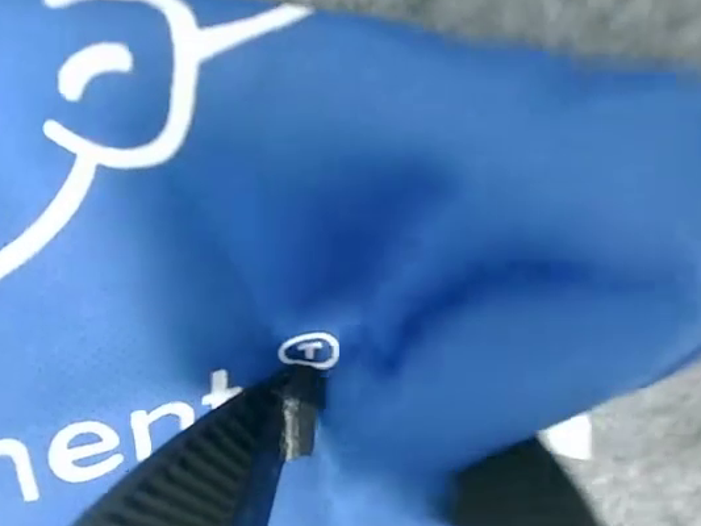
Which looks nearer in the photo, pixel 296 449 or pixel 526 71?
pixel 526 71

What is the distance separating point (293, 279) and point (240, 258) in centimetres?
1.0

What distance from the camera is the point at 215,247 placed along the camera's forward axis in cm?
10.0

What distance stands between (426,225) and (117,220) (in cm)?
5.0

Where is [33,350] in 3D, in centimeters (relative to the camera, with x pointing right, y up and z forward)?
(-5.6, -1.6, 10.5)

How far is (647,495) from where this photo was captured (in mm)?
125

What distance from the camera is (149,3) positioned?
85 millimetres

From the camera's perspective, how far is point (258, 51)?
85 mm

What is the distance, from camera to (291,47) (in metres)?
0.085

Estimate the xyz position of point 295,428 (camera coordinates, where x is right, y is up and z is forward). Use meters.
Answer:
(-0.011, -0.032, 0.114)

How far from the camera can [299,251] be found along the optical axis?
0.101 meters

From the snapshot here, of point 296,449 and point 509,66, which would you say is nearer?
point 509,66

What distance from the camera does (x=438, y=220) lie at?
0.319ft

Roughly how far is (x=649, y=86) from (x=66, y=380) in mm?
109

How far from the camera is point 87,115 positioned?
8.8 cm

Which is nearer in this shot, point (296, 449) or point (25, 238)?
point (25, 238)

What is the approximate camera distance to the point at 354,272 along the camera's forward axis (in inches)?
4.08

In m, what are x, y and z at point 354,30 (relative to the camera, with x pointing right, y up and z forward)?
(0.001, 0.033, 0.086)

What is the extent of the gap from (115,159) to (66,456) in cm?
6.2
